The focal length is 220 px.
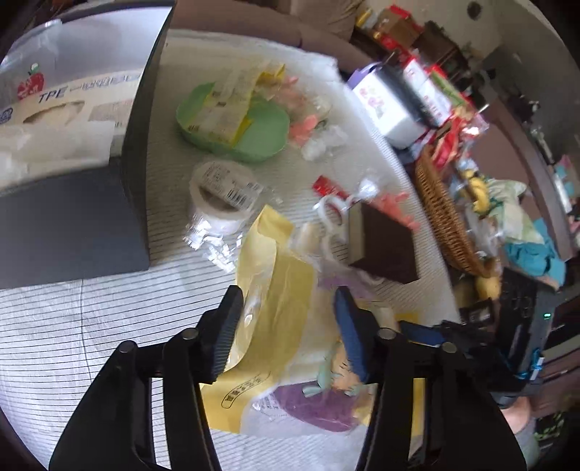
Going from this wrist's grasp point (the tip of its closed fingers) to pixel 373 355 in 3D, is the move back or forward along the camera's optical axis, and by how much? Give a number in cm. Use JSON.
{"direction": "back", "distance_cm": 5.8}

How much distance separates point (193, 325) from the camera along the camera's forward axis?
0.146 m

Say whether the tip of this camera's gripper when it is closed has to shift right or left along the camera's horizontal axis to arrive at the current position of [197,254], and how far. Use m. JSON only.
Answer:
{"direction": "left", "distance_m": 0.072}

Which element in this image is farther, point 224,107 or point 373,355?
point 224,107

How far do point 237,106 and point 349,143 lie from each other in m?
0.202

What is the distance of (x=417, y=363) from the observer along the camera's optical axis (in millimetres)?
64

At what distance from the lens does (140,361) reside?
6.4 cm

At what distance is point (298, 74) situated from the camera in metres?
0.389

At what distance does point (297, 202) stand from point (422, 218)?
27.6 cm

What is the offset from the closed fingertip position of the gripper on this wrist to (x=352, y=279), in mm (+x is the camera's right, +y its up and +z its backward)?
(65, -8, -89)

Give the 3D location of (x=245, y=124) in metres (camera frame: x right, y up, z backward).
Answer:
(-0.051, 0.136, -0.241)

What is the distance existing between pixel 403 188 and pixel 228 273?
358 mm

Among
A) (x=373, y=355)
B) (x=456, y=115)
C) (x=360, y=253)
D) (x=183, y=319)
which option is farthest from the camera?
(x=456, y=115)

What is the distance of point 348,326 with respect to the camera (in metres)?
0.094

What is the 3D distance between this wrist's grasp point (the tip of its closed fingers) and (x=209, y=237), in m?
0.086

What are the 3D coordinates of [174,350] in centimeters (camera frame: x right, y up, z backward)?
(-4.1, -4.1, -6.6)

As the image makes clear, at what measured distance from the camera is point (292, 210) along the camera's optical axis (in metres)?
0.234

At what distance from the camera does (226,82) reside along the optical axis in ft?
0.735

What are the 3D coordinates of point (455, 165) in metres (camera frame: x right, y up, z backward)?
(0.374, 0.162, -0.380)

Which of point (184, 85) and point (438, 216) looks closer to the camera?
point (184, 85)

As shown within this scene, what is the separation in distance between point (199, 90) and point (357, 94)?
0.382 m

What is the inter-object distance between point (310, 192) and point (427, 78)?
45.4 centimetres

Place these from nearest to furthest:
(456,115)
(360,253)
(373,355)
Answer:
(373,355)
(360,253)
(456,115)

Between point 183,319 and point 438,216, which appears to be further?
point 438,216

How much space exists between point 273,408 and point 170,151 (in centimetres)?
25.0

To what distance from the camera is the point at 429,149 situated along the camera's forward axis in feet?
1.272

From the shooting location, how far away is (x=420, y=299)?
0.284 metres
